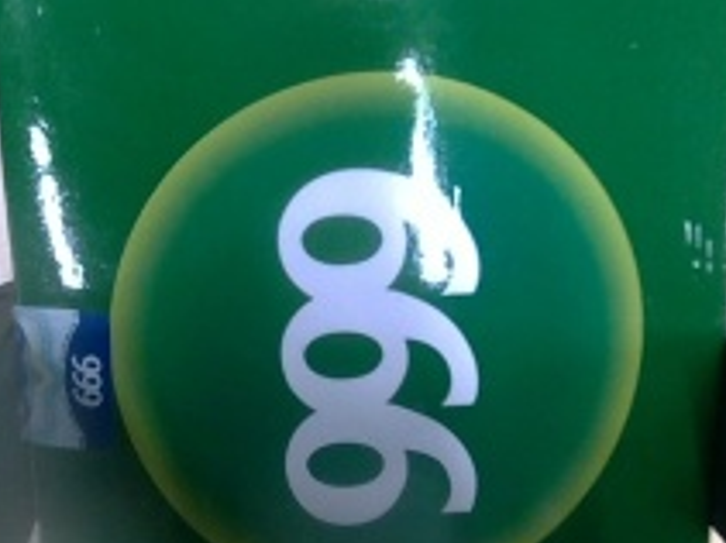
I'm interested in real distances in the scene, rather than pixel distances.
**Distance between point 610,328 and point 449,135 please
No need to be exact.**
26 millimeters.

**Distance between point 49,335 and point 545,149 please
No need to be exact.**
55 millimeters.

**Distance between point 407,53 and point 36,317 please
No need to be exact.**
47 millimeters.

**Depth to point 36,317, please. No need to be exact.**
77 millimeters.

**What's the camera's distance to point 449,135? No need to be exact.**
74 millimeters.

